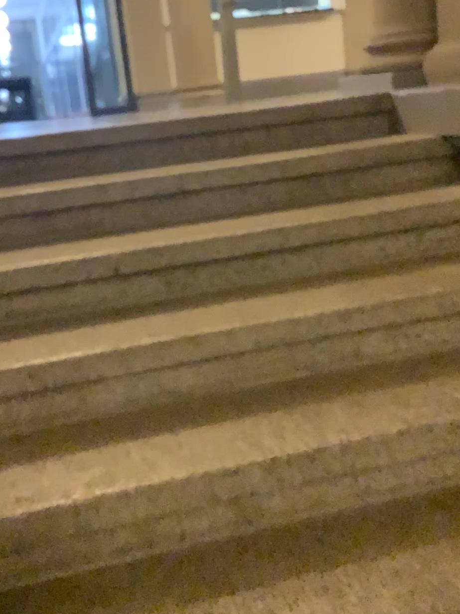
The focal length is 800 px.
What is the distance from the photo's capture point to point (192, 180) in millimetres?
2474

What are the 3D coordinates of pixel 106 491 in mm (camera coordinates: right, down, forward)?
(-224, 332, 1481)

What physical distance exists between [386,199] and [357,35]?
129 centimetres

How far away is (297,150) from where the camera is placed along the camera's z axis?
260 centimetres

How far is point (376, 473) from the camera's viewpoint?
1.64 m

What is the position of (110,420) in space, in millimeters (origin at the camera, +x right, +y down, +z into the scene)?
(-260, 244, 1760)

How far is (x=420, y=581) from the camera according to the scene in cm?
138

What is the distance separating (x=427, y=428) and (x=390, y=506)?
0.17 m

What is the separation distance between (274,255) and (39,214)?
71 centimetres

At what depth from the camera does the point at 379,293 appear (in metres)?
1.95

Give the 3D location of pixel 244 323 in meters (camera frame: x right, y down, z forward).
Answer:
(0.03, 0.04, 1.84)

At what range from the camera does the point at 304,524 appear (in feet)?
5.13

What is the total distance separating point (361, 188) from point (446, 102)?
362mm

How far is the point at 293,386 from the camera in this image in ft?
6.08

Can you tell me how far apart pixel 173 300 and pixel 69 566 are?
0.77 m

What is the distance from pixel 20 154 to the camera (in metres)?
2.57

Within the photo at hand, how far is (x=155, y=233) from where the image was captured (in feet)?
7.27
